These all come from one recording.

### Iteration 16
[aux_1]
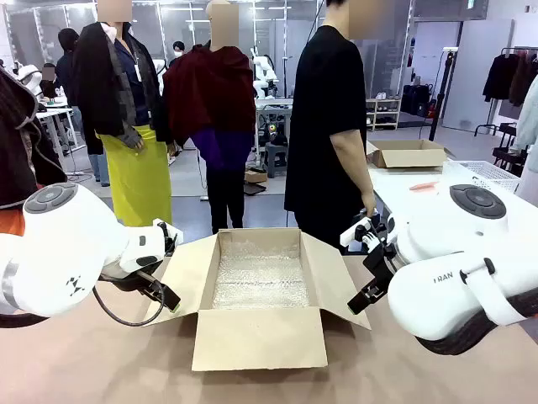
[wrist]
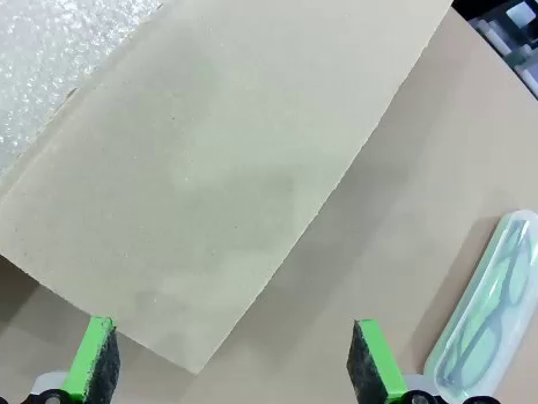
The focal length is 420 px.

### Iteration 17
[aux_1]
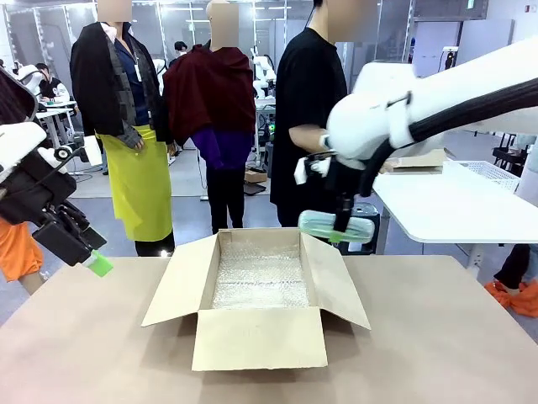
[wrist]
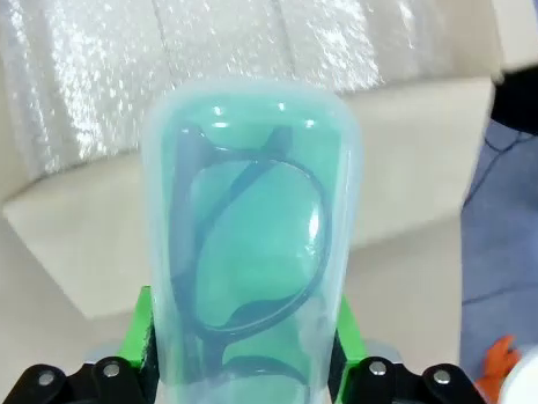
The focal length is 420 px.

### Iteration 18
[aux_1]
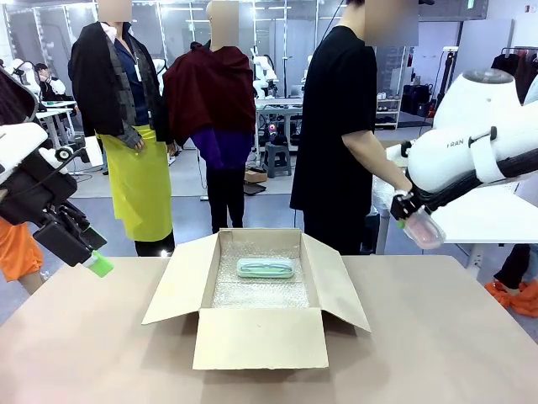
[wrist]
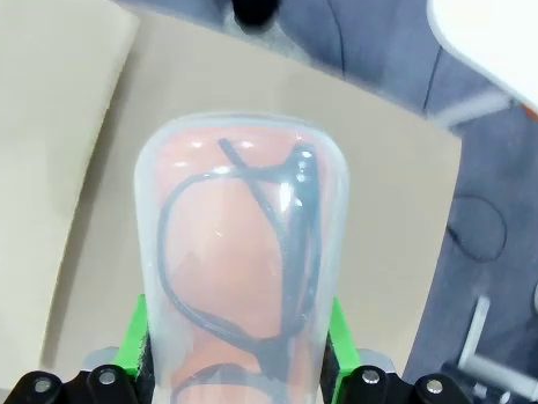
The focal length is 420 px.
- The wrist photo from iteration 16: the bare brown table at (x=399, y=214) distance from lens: 10.2 inches
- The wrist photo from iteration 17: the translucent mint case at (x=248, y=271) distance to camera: 4.6 inches
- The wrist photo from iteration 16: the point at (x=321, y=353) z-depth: 9.5 inches
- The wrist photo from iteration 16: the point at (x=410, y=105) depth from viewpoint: 10.9 inches
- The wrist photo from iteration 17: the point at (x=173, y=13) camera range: 12.1 inches
